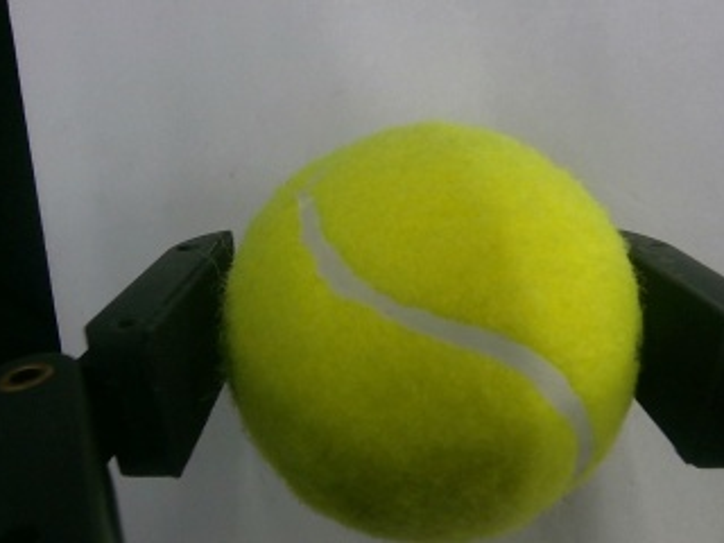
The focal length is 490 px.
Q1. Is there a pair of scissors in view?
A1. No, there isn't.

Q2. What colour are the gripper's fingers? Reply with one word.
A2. Black

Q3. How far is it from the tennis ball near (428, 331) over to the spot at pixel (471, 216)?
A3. Estimated: 0.7 inches.

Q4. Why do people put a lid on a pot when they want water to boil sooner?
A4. The lid traps heat and steam, so the water warms up faster.

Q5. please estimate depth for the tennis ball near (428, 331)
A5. I'd say 2.5 inches.

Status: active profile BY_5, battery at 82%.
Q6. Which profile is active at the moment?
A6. The active profile is BY_5.

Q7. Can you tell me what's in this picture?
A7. A fuzzy yellow-green tennis ball with a pale curved seam sits between two dark gripper fingers, against a plain whitish surface.

